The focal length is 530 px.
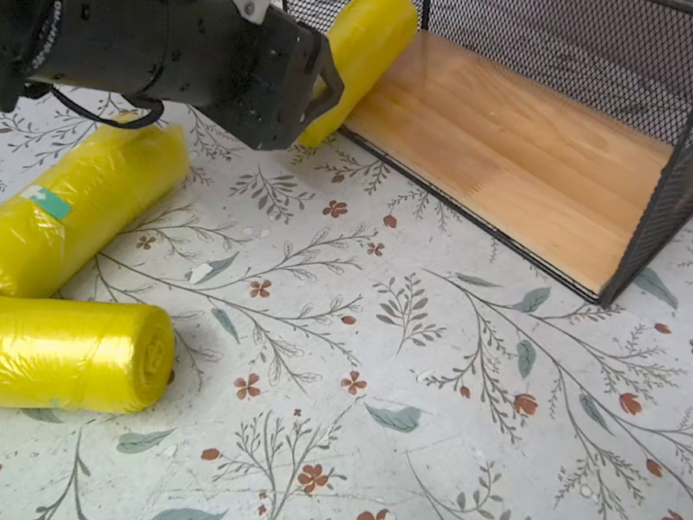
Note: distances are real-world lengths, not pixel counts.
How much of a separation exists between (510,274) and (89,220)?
25.1 cm

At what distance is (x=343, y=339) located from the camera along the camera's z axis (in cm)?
29.1

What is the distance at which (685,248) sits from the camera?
327mm

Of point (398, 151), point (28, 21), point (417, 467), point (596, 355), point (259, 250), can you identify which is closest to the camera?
point (28, 21)

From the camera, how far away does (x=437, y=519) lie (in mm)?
225

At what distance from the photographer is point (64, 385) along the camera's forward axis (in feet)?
0.79

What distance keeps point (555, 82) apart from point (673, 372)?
0.29 meters

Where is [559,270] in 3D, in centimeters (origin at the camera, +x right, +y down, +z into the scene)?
(12.9, 0.6, 30.5)

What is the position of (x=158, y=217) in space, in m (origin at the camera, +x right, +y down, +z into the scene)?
(-0.125, -0.026, 0.364)

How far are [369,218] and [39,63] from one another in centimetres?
20.4

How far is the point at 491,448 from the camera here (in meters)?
0.24

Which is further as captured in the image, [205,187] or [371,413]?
[205,187]

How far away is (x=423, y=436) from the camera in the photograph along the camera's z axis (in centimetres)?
25.1

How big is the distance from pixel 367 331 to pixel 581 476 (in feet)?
0.42

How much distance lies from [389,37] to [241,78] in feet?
0.55

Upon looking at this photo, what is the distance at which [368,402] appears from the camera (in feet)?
0.87

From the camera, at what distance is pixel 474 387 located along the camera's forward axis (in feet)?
0.88

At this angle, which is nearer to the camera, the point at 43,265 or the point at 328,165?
the point at 43,265

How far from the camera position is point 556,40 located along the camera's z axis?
52.5 cm

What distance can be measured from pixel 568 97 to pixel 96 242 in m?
0.38

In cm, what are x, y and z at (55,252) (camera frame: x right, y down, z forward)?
(-15.7, -0.3, 29.5)

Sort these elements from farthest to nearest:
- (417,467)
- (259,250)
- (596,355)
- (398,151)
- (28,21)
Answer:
(398,151) > (259,250) > (596,355) > (417,467) > (28,21)
